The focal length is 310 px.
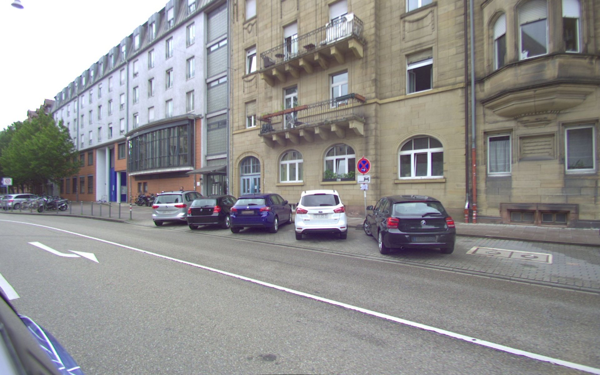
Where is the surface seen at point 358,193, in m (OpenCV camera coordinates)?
(3.06, 0.32, 15.02)

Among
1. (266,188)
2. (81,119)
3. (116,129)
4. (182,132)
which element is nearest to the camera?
(266,188)

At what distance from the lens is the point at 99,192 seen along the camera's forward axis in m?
41.5

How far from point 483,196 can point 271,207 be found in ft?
26.6

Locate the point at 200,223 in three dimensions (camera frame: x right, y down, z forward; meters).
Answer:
(-3.85, 1.49, 12.68)

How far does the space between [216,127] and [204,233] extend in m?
15.0

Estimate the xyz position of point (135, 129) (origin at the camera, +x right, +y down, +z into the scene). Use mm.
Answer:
(-15259, -5256, 29720)

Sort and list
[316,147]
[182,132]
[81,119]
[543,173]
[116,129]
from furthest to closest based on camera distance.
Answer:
[81,119] > [116,129] > [182,132] > [316,147] > [543,173]

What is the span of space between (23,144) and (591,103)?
58968 mm

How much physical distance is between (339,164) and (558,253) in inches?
484

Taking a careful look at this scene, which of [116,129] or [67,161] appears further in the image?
[67,161]

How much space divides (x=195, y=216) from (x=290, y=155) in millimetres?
7636

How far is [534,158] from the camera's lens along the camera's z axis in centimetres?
1096

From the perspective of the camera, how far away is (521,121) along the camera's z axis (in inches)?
440

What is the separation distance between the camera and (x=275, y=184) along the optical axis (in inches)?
738

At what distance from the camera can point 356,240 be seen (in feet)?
32.5

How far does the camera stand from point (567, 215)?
10.5 metres

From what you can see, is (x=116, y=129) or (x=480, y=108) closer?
(x=480, y=108)

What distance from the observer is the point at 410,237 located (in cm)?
717

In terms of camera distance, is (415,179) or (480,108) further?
(415,179)

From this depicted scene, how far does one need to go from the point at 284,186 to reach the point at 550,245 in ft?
40.9

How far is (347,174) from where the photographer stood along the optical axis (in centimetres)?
1563

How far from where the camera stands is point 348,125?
15158mm
